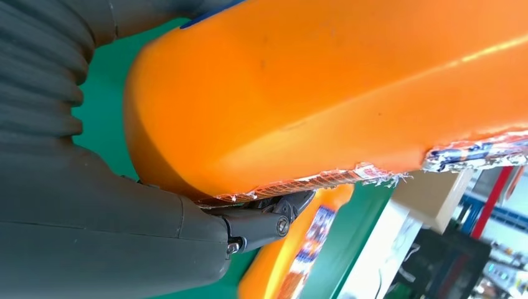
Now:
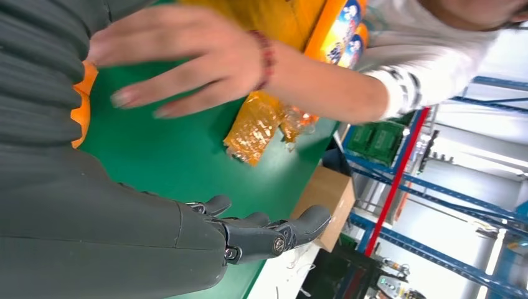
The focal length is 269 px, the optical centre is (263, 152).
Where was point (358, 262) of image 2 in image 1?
[462, 245]
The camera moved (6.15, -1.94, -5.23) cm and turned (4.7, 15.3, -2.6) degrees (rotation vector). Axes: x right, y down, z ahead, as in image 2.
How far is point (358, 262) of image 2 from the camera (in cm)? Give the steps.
In image 1: (462, 245)
Lens distortion: small
Without the rotation = (462, 245) rotated by (-4.7, -15.3, 2.6) degrees = (367, 262)
Parallax in x = 367 − 358 = 9 px, too small to triangulate
Depth by eye ≈ 201.7 cm
